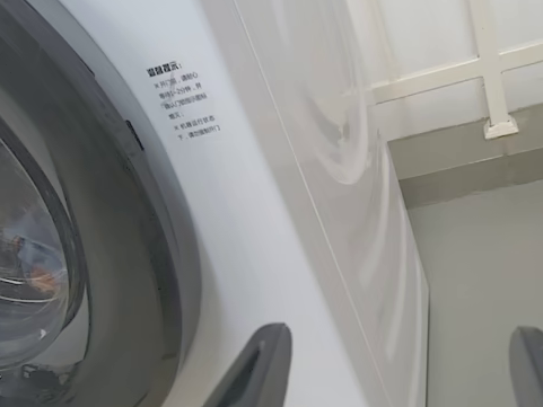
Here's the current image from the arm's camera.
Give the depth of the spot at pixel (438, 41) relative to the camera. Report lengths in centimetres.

100.9 centimetres

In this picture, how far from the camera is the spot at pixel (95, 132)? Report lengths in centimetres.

31.8 centimetres

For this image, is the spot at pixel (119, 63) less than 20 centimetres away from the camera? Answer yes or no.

No

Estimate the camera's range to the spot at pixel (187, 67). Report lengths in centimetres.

33.0 centimetres

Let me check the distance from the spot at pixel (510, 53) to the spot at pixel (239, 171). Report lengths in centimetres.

79.0 centimetres

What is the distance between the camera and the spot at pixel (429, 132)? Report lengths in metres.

1.106 metres

